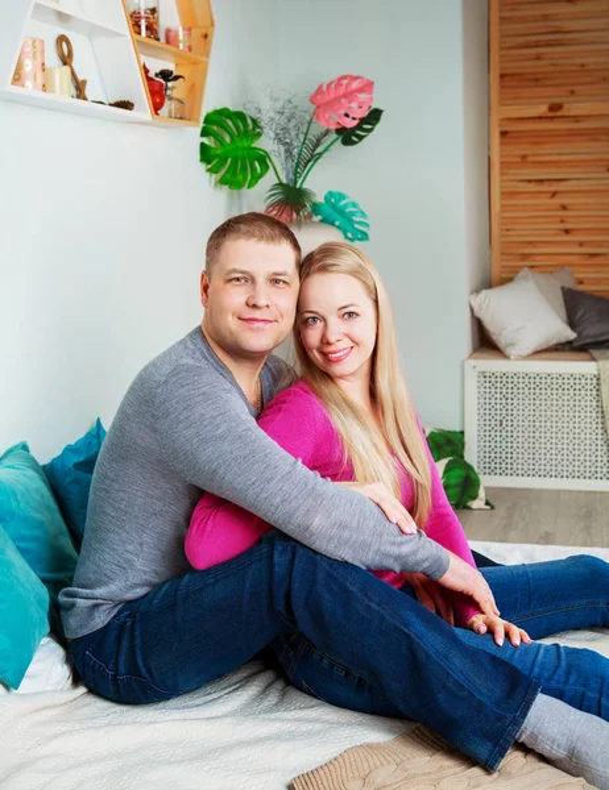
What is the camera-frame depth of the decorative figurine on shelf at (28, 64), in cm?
240.6
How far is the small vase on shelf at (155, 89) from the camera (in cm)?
307.2
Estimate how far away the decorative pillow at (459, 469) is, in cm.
418.8
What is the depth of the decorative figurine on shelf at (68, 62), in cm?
265.0
